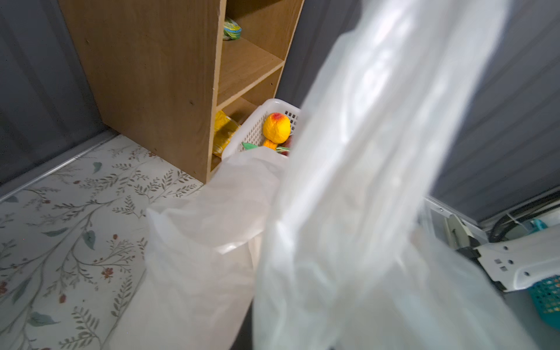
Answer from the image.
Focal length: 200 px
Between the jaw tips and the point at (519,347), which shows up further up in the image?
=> The jaw tips
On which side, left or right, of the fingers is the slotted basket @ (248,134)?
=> Left
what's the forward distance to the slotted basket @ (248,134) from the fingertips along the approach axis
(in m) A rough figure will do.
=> Approximately 0.34 meters
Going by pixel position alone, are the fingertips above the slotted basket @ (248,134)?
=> No
